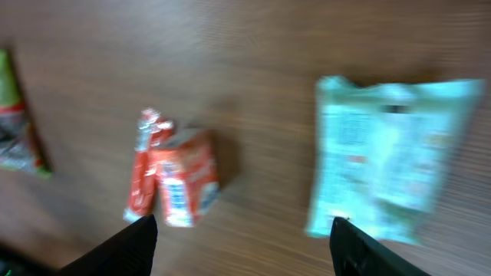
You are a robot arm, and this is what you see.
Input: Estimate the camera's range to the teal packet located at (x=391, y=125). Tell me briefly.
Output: Close to 0.148 m.
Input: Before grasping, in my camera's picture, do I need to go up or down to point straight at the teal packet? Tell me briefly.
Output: Looks like up.
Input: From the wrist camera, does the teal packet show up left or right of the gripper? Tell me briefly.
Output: Right.
